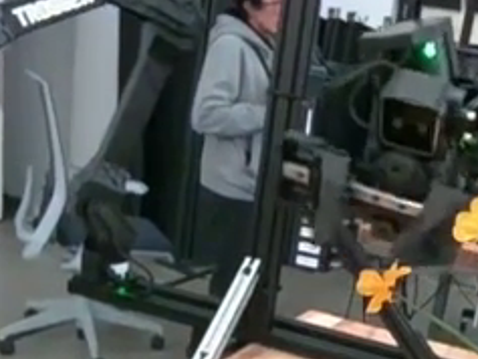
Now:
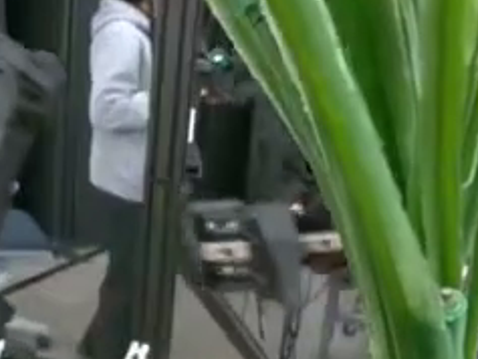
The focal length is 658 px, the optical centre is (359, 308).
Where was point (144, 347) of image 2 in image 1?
[256, 262]
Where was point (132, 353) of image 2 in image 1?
[244, 267]
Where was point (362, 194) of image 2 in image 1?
moved
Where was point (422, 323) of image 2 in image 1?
moved
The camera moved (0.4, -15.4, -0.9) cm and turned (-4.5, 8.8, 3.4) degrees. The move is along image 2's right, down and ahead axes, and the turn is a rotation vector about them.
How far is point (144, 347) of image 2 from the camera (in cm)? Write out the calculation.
Match in image 1: (256, 262)
Lens distortion: small
Corrected for the turn = (256, 262) rotated by (4.5, -8.8, -3.4) degrees = (143, 216)
Parallax in y = 216 − 347 = -131 px
Pixels from centre = 216 − 308 = -92 px
Depth = (focal length × move down − pixels from centre × move ahead) / parallax = (658 × (-15.4) − (-92) × (-0.9)) / (-131) = (-10133.2 − 82.8) / (-131) = -10216 / (-131) = 78.0 cm
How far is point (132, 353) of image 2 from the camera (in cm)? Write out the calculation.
Match in image 1: (244, 267)
Lens distortion: small
Corrected for the turn = (244, 267) rotated by (4.5, -8.8, -3.4) degrees = (131, 222)
Parallax in y = 222 − 353 = -131 px
Pixels from centre = 222 − 308 = -86 px
Depth = (focal length × move down − pixels from centre × move ahead) / parallax = (658 × (-15.4) − (-86) × (-0.9)) / (-131) = (-10133.2 − 77.4) / (-131) = -10210.6 / (-131) = 77.9 cm
